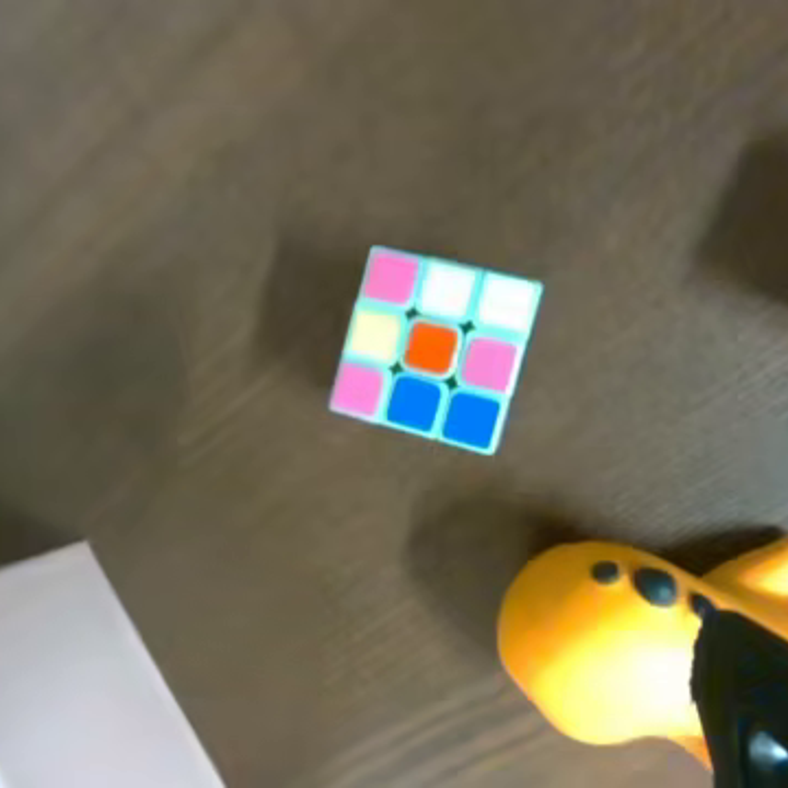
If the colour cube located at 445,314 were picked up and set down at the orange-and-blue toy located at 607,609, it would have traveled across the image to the right.
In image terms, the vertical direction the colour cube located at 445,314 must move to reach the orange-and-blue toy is down.
